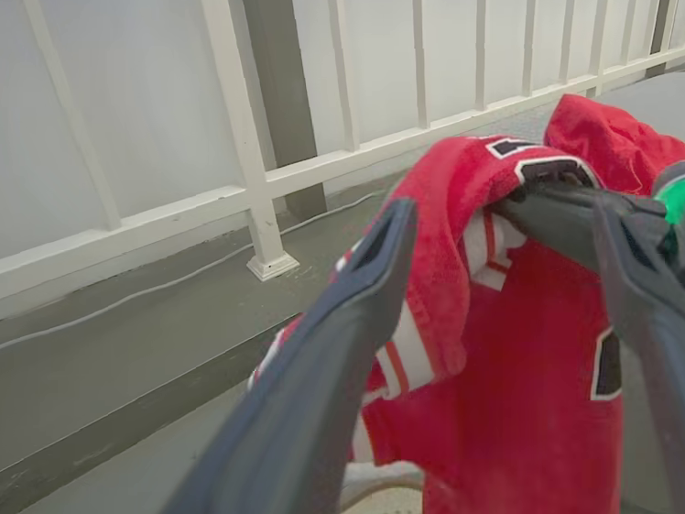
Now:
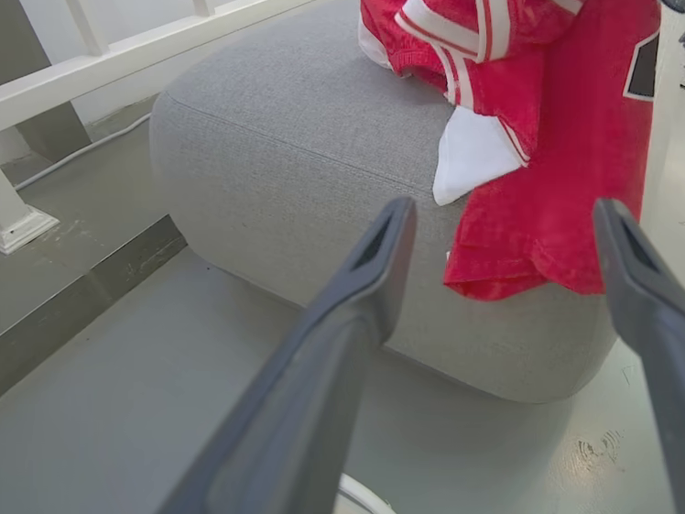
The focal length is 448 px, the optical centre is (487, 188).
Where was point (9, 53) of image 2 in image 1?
[295, 142]
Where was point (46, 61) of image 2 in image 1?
[315, 152]
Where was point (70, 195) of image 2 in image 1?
[309, 246]
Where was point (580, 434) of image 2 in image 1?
out of view
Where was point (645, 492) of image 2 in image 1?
out of view
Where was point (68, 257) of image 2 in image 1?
[300, 293]
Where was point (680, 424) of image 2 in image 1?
on the gripper
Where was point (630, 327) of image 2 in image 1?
on the gripper
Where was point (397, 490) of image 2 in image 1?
out of view
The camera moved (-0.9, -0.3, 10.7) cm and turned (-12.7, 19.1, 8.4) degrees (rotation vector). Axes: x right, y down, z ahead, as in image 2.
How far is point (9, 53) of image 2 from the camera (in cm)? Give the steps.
Match in image 1: (295, 142)
Lens distortion: too large to triangulate
Estimated depth ≈ 65.6 cm
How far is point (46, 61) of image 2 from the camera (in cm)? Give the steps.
Match in image 1: (315, 152)
Lens distortion: too large to triangulate
Estimated depth ≈ 70.0 cm
